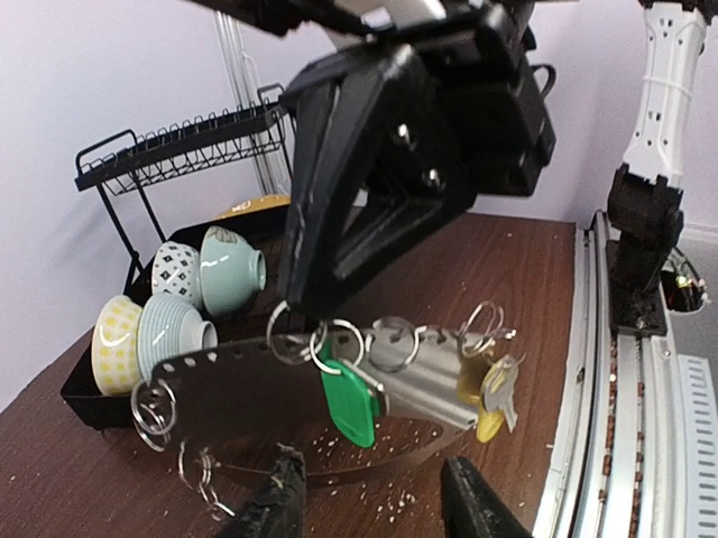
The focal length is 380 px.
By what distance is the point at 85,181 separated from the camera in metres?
0.357

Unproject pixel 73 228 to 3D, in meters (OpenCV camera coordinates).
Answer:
(-0.498, -0.087, 0.496)

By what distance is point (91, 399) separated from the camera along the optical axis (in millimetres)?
294

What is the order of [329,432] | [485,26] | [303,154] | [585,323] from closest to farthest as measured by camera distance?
1. [485,26]
2. [303,154]
3. [329,432]
4. [585,323]

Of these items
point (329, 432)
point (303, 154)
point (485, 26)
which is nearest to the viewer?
point (485, 26)

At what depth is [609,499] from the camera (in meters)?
0.216

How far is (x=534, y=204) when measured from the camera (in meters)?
0.610

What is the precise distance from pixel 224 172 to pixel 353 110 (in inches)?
30.24

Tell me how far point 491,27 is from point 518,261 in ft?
1.448

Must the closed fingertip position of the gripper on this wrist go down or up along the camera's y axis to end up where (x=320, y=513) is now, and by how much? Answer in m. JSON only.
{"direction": "down", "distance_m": 0.132}

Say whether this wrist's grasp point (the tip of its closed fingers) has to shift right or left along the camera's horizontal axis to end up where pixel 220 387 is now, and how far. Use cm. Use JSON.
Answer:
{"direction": "left", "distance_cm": 5.6}

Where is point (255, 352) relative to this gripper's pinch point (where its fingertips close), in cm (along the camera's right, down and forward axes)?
(-3.9, -2.8, 2.7)

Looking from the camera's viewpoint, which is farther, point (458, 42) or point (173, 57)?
point (173, 57)

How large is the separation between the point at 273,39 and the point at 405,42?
73.2cm

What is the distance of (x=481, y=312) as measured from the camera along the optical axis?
16.74 inches

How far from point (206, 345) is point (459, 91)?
0.352m

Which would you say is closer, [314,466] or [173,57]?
[314,466]

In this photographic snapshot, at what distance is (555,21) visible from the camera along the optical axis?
430 millimetres

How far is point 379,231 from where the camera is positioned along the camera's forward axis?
0.433ft

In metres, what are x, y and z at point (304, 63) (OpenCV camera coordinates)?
(-0.132, -0.439, 0.672)

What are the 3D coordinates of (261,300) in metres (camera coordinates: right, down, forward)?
(-0.143, 0.028, 0.489)

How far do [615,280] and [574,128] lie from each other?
0.266 metres

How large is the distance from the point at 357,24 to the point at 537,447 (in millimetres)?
314

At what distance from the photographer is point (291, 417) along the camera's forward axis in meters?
0.140

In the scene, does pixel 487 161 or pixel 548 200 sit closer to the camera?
pixel 487 161

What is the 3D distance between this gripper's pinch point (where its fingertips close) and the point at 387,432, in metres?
0.236

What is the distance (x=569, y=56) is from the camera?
0.450 metres
